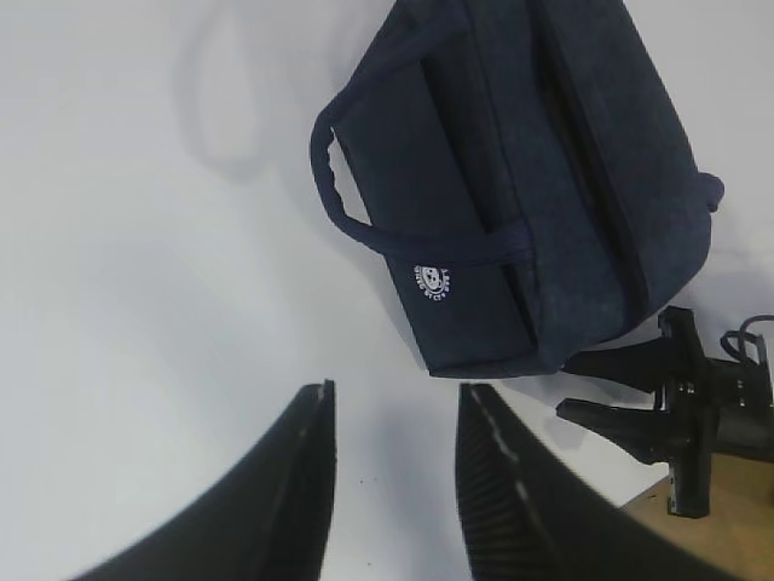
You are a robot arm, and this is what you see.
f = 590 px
Is my hand nearer to the bag at (538, 199) or to the white logo at (433, 281)? Format: JSON
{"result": "bag"}
